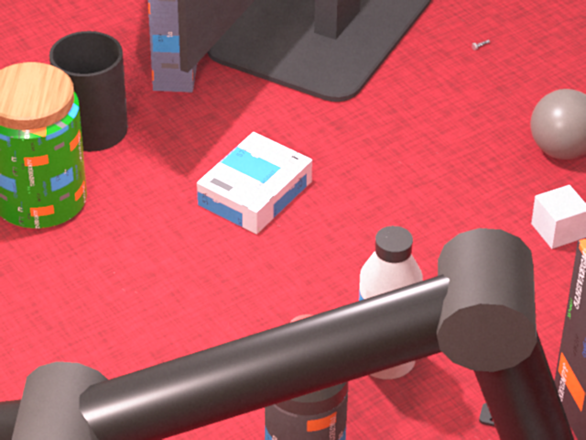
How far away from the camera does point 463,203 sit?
5.427ft

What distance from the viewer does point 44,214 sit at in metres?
1.604

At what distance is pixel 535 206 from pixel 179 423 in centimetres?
62.8

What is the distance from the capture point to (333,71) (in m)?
1.779

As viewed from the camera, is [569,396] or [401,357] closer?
[401,357]

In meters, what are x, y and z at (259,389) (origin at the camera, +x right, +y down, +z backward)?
(-0.020, 0.102, -1.069)

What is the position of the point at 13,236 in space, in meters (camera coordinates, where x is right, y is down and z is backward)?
(-0.254, 0.015, -1.614)

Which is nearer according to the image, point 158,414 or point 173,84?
point 158,414

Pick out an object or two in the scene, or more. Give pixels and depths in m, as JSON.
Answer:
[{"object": "box", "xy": [255, 182], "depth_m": 1.628}, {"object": "jar", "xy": [39, 147], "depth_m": 1.550}]

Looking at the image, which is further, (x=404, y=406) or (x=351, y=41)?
(x=351, y=41)

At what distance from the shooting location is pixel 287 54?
1.798 metres

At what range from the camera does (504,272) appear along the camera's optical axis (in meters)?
1.060

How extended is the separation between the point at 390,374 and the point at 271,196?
22.0 centimetres

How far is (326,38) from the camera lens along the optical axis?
181.8 cm

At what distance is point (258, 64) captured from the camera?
1.785m

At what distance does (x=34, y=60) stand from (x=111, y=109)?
167 mm

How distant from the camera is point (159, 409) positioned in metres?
1.071

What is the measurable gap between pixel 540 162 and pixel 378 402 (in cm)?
34.5
